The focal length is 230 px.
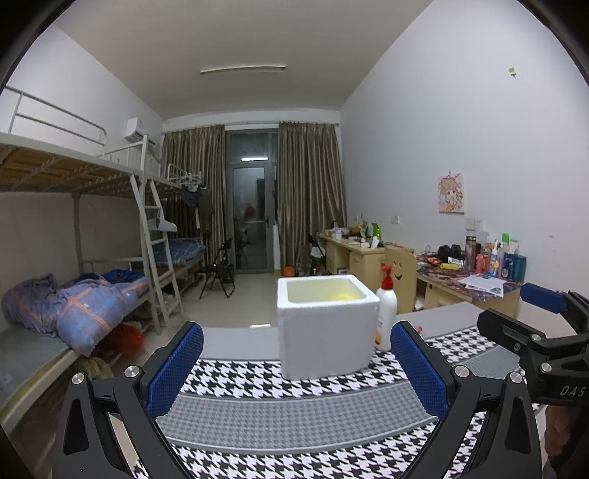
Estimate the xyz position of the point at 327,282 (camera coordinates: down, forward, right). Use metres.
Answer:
(0.058, 0.514, 0.070)

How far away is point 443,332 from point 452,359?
5.25 inches

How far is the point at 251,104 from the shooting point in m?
3.336

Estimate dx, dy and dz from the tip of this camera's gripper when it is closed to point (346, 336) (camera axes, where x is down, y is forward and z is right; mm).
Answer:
(105, 242, 89)

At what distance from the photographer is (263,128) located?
3.605m

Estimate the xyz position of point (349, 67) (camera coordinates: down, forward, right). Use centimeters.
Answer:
(-259.4, 225.3, 73.8)

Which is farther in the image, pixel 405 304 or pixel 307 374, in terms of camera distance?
pixel 405 304

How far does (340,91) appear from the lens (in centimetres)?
294.2

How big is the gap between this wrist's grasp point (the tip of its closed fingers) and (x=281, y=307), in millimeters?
231

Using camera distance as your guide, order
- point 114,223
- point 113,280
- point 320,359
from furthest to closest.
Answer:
point 114,223, point 113,280, point 320,359

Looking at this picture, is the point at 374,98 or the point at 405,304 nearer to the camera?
the point at 405,304

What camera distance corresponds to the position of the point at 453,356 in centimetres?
38.9

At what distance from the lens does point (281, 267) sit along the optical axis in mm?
3988

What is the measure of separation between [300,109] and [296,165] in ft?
3.764

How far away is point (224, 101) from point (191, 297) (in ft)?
10.612

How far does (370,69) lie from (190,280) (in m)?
4.006

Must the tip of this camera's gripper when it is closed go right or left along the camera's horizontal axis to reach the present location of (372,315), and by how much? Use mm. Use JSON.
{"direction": "right", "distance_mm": 132}

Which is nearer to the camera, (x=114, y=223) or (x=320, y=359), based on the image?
(x=320, y=359)

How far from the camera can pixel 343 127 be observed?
3.576m

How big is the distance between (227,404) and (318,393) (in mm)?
160

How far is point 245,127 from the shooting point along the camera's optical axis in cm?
355.9

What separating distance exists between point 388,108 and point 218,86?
2.472 meters

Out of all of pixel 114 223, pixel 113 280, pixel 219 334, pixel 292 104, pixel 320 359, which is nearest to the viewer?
pixel 320 359

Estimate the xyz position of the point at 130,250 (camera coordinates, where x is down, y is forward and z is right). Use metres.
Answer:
(-0.089, 2.601, -2.351)

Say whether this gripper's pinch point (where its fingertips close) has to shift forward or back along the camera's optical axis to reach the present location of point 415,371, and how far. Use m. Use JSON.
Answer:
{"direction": "back", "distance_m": 0.050}

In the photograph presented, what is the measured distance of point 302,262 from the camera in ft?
11.998

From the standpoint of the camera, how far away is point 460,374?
6.1cm
